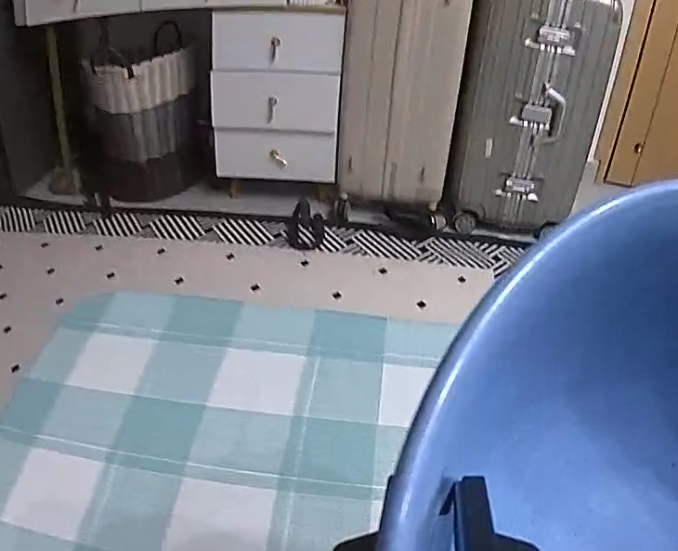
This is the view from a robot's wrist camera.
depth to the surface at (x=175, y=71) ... 1515 millimetres
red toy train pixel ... not in this picture
